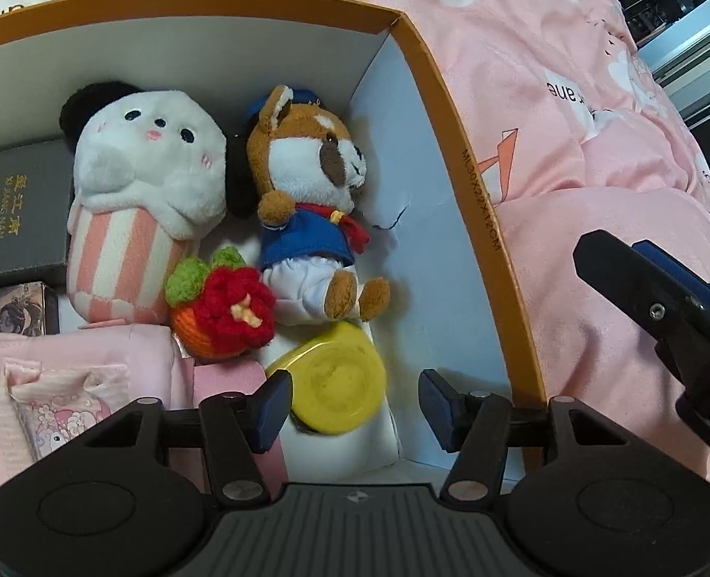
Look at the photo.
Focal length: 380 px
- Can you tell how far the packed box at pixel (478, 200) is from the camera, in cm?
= 13.4
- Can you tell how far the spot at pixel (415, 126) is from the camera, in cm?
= 16.1
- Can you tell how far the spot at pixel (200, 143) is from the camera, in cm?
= 14.9
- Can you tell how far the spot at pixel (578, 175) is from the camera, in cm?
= 26.6
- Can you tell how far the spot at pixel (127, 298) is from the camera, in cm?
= 12.6
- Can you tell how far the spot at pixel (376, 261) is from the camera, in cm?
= 19.8
